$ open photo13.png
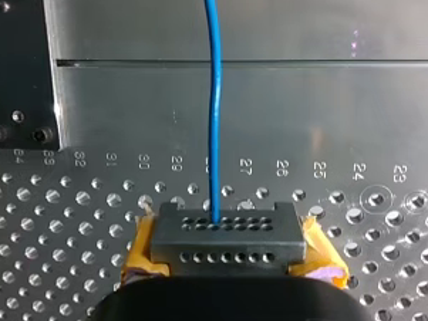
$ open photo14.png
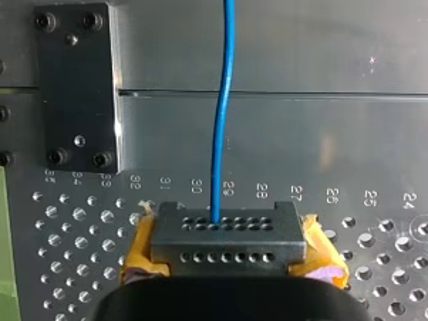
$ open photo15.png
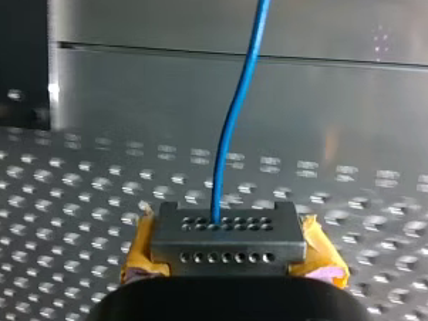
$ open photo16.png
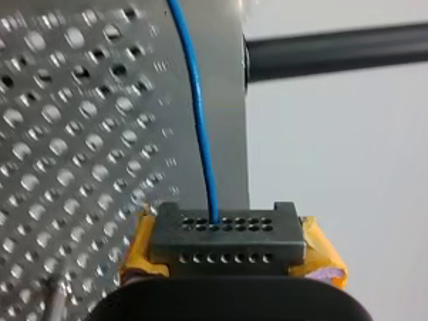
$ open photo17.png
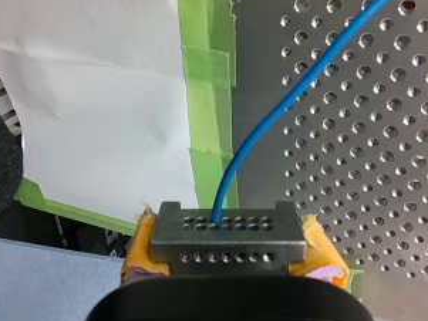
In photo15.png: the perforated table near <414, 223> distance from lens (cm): 22.0
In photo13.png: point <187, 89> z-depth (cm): 23.3
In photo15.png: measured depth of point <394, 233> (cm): 22.4
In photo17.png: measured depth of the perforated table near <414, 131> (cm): 27.6
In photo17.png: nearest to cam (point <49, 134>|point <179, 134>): point <179, 134>
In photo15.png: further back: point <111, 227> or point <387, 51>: point <111, 227>
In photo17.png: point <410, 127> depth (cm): 27.5
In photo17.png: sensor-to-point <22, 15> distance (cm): 40.7
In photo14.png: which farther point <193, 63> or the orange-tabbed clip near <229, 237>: point <193, 63>
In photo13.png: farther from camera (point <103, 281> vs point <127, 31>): point <103, 281>
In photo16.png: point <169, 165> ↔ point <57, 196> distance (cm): 7.0
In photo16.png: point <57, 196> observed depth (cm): 26.1
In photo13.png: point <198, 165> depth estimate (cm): 24.2
